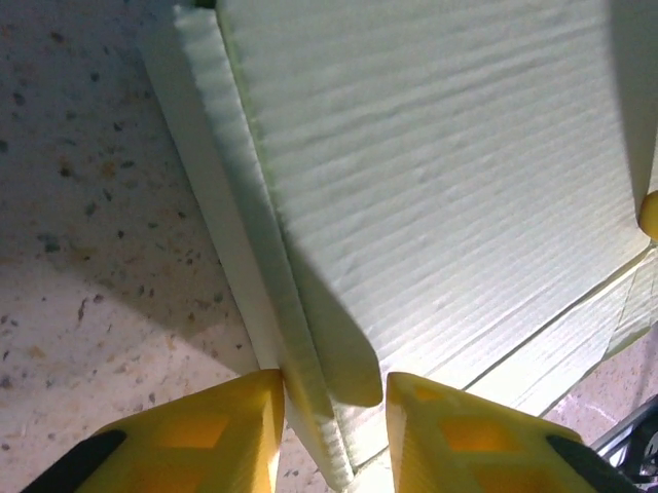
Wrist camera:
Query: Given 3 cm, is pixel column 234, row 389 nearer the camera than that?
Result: no
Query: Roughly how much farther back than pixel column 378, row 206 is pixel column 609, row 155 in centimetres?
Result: 3.7 cm
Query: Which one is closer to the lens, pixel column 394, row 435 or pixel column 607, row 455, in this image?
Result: pixel column 394, row 435
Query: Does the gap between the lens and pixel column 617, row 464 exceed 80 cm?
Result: no
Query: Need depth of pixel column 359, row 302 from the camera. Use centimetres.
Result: 7.9 cm
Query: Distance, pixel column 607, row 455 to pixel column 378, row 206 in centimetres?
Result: 34.9 cm
